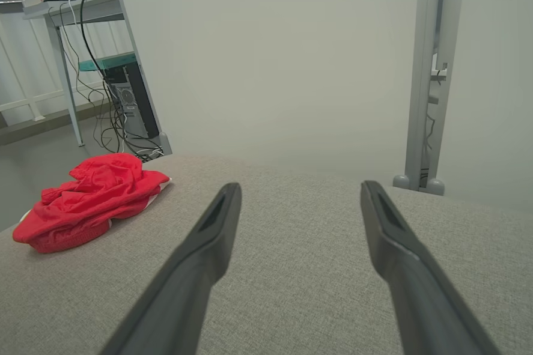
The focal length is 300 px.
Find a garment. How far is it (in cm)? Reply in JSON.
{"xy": [109, 194], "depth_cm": 41.6}
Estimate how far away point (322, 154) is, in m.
0.83
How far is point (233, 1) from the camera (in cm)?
76.8
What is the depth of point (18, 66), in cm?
197.7
